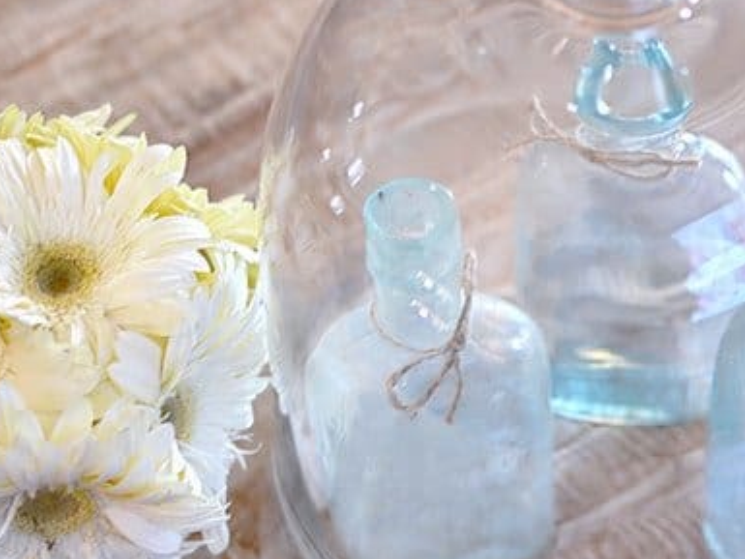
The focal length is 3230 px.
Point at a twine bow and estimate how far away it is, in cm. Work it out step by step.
Pixel: (596, 153)
Opposite edges: (529, 124), (695, 165)
Size in the image = sqrt((695 - 529)^2 + (165 - 124)^2) = 171 px
Physical size ≈ 5.2 cm
Depth = focal length * physical size / size in the image = 3230 * 5.2 / 171 = 98.2 cm
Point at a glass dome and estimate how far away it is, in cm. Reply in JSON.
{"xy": [612, 337], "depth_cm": 102.4}
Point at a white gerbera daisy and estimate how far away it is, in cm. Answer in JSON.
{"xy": [51, 513], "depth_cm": 88.8}
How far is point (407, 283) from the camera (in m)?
0.93
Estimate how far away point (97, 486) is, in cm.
87.1
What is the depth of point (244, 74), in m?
1.13
